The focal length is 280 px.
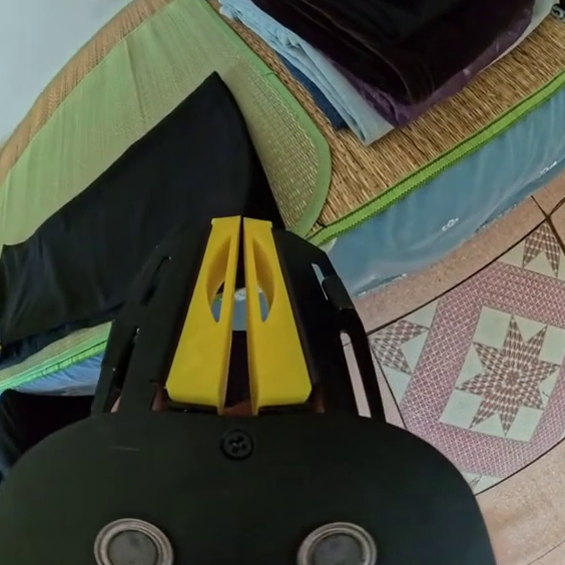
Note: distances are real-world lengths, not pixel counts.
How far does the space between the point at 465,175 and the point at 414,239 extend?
0.247ft

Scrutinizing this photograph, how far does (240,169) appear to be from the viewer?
253 mm

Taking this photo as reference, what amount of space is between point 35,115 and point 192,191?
2.616 feet

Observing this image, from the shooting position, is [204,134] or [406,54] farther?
[204,134]

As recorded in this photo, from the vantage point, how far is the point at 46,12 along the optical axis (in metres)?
0.329

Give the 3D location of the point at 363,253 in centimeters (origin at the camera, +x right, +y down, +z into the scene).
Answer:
(7.2, -2.4, 24.7)

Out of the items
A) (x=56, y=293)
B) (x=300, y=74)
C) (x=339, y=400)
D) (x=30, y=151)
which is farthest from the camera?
(x=30, y=151)

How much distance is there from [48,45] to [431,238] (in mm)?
1048

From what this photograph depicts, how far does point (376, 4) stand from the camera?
10.3 centimetres

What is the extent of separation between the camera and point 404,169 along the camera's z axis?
20.2cm

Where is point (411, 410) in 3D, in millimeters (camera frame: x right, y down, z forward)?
(309, 310, 615)

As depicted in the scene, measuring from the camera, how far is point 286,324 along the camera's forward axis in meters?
0.079

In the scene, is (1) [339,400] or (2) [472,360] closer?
(1) [339,400]

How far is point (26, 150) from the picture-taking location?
0.507 meters

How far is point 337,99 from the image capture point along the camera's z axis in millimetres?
199

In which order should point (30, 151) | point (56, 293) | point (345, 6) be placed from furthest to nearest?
point (30, 151)
point (56, 293)
point (345, 6)

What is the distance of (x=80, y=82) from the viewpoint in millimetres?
439

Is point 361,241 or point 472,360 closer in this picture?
point 361,241

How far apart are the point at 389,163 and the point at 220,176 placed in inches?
6.34

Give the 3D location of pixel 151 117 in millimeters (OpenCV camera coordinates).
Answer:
(-186, -233, 325)

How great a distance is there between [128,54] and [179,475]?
0.654 meters

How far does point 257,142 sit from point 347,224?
0.127 metres

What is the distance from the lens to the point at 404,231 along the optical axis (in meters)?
0.236
